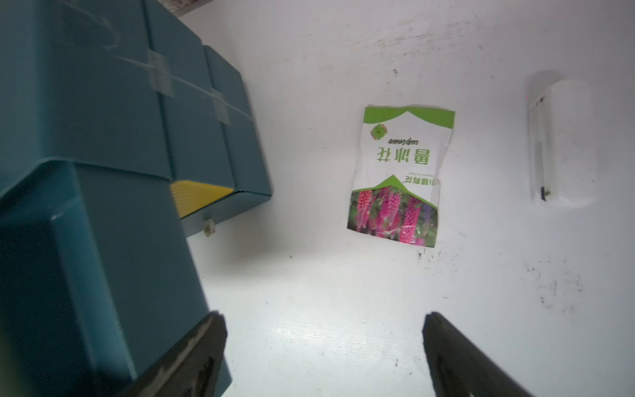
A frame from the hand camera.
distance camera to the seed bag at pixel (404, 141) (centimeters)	26.4
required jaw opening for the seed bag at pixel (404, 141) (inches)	3.6
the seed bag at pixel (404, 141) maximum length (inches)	5.8
